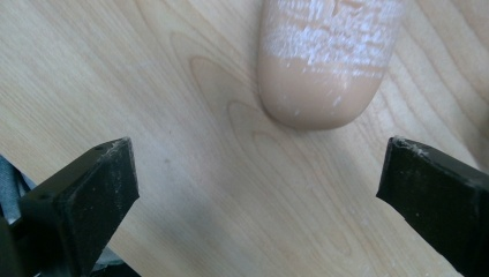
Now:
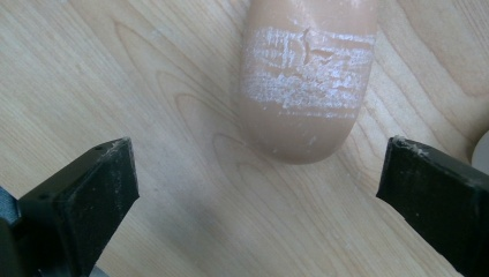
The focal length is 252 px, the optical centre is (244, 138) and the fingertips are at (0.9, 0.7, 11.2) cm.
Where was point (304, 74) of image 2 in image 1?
[331, 27]
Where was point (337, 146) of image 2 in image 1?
[362, 107]
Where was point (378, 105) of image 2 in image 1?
[402, 71]
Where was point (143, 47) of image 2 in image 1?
[157, 6]
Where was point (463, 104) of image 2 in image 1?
out of view
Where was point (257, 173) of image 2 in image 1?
[273, 143]
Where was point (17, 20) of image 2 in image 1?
out of view
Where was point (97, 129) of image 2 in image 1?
[106, 95]
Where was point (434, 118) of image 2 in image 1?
[459, 85]
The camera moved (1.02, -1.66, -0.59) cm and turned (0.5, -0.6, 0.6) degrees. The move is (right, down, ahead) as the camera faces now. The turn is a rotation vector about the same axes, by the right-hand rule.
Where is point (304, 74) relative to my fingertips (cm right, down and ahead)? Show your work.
Same point in image 1: (331, 27)
Lens distortion: small
Corrected for the turn = (331, 27) rotated by (-0.5, 0.6, -0.6) degrees = (332, 28)
Shift in y = 28 - 74 = -46 px
Pixels from centre = 28 - 138 = -110 px
Depth = (focal length * move down - pixels from centre * move ahead) / shift = (252 * (-1.66) - (-110) * (-0.59)) / (-46) = (-418.32 - 64.9) / (-46) = -483.22 / (-46) = 10.5 cm
Right of the camera = (x - centre x) * depth / focal length = (304 - 244) * 10.5 / 252 = 2.5 cm
Down from the camera = (y - centre y) * depth / focal length = (74 - 138) * 10.5 / 252 = -2.7 cm
Offset = (right, down, depth) - fingertips = (2.5, -2.7, 10.5) - (0.9, 0.7, 11.2) = (1.6, -3.4, -0.7) cm
If I closed now, would that point be between the fingertips? no
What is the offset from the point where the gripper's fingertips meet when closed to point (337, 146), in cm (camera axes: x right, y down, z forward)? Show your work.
Same point in image 1: (362, 107)
Lens distortion: small
Corrected for the turn = (362, 107) rotated by (-0.5, 0.6, -0.6) degrees = (365, 108)
Shift in y = 108 - 146 = -38 px
Pixels from centre = 108 - 138 = -30 px
Depth = (focal length * move down - pixels from centre * move ahead) / shift = (252 * (-1.66) - (-30) * (-0.59)) / (-38) = (-418.32 - 17.7) / (-38) = -436.02 / (-38) = 11.5 cm
Right of the camera = (x - centre x) * depth / focal length = (337 - 244) * 11.5 / 252 = 4.2 cm
Down from the camera = (y - centre y) * depth / focal length = (146 - 138) * 11.5 / 252 = 0.4 cm
Offset = (right, down, depth) - fingertips = (4.2, 0.4, 11.5) - (0.9, 0.7, 11.2) = (3.3, -0.3, 0.3) cm
If I closed now, would that point be between the fingertips? maybe
